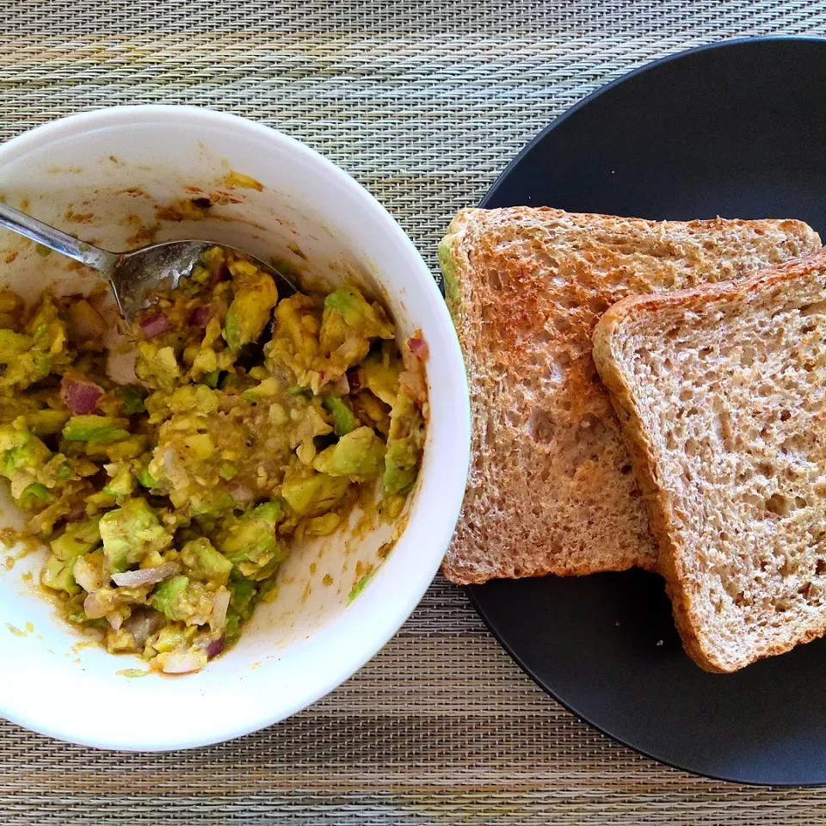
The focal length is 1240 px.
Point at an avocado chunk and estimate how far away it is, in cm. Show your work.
Position in the image: (403, 445)
Edges: (397, 492), (409, 396)
Apparent span = √((409 − 397)² + (492 − 396)²) = 97 px
Real span ≈ 2.7 cm
Distance = focal length × real span / apparent span = 1240 × 2.7 / 97 = 34.5 cm
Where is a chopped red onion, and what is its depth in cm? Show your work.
Position in the image: (145, 576)
Edges: (114, 582), (180, 568)
Apparent span = √((180 − 114)² + (582 − 568)²) = 67 px
Real span ≈ 2.0 cm
Distance = focal length × real span / apparent span = 1240 × 2.0 / 67 = 37.0 cm
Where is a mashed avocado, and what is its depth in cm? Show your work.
Position in the image: (200, 446)
Edges: (27, 533), (416, 336)
Apparent span = √((416 − 27)² + (533 − 336)²) = 436 px
Real span ≈ 12.9 cm
Distance = focal length × real span / apparent span = 1240 × 12.9 / 436 = 36.7 cm
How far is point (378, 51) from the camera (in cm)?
43.5
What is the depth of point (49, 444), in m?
0.37
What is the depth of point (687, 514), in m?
0.41
